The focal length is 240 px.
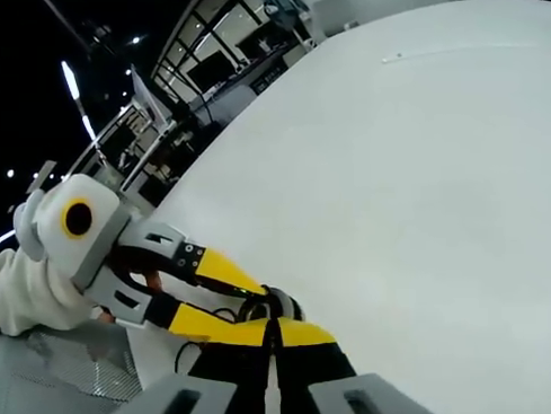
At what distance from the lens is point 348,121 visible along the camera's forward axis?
0.26 metres

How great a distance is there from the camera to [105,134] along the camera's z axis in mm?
4212

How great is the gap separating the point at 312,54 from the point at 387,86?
62.4 centimetres

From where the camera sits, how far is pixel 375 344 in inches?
3.96

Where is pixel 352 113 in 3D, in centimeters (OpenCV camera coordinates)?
(9.7, -11.7, 27.3)

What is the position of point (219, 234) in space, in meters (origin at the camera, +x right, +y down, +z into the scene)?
(-0.066, 0.032, 0.274)

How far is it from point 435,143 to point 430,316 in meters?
0.14

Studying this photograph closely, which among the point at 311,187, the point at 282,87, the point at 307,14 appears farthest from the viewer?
the point at 307,14

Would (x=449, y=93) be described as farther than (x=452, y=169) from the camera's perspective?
Yes

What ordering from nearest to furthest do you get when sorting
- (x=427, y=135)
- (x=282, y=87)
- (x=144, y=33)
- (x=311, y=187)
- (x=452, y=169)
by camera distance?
(x=452, y=169), (x=427, y=135), (x=311, y=187), (x=282, y=87), (x=144, y=33)

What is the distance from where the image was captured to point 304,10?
1750 millimetres

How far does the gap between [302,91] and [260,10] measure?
346.6 cm

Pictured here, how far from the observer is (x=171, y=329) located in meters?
0.12

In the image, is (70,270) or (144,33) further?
(144,33)

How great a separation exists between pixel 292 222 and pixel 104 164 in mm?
5761

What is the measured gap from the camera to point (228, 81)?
7.742 ft

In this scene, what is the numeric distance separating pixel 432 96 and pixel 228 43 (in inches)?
171.71

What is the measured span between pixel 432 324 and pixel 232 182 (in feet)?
1.04

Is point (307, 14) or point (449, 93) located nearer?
point (449, 93)

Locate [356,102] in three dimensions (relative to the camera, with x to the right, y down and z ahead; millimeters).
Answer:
(110, -140, 286)

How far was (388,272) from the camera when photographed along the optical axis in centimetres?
12.4

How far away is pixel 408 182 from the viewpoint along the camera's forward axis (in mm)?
156

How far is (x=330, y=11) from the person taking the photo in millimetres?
1633
